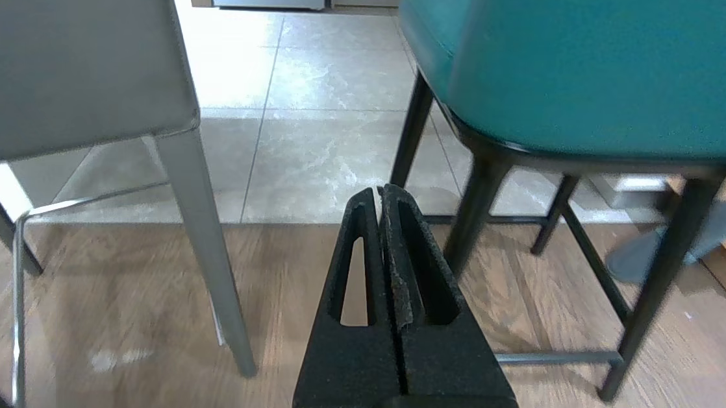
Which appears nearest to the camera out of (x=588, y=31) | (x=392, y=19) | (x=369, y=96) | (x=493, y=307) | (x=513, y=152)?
(x=588, y=31)

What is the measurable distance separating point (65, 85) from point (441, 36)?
357 millimetres

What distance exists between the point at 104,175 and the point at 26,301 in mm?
423

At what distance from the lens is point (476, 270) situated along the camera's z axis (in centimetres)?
99.8

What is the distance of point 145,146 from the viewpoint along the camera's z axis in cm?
127.4

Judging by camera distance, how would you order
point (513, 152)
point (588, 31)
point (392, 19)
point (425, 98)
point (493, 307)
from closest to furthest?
point (588, 31), point (513, 152), point (425, 98), point (493, 307), point (392, 19)

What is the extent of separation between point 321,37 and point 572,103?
190.2 centimetres

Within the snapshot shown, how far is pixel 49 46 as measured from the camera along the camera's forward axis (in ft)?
1.05

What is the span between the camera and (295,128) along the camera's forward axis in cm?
141.8

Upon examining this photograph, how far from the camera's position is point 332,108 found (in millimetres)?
1536

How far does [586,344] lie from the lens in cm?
86.1

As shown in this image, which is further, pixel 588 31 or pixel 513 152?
pixel 513 152

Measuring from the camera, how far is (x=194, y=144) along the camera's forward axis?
433mm

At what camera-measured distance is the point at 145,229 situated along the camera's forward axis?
39.63 inches

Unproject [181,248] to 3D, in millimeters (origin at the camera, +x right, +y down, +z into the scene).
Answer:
(-432, 106, 980)

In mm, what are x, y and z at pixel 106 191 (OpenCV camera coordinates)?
(-692, -35, 1105)

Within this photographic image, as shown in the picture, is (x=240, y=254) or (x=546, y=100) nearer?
(x=546, y=100)

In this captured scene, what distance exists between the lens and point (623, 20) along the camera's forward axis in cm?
30.1

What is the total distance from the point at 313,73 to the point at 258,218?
0.89m

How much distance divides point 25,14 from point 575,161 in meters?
0.47

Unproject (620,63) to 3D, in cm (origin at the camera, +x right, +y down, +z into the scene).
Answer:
(19.5, -10.7, 32.5)

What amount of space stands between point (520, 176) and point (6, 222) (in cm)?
128.3

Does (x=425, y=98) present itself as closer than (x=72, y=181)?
Yes
